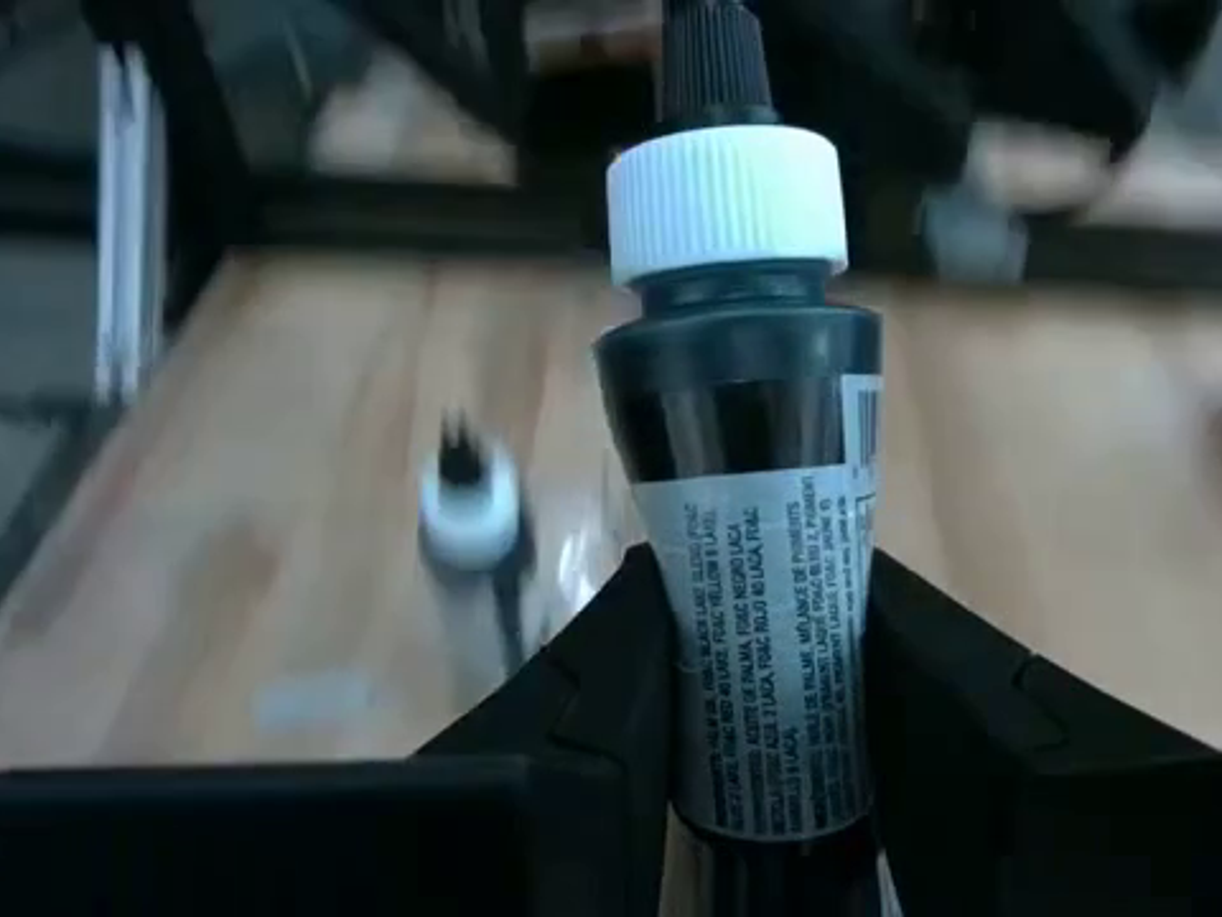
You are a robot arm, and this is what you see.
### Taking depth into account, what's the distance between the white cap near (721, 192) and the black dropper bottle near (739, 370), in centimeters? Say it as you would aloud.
two centimetres

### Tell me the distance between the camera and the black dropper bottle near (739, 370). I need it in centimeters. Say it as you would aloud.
eight centimetres

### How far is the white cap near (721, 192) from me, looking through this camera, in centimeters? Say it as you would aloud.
eight centimetres

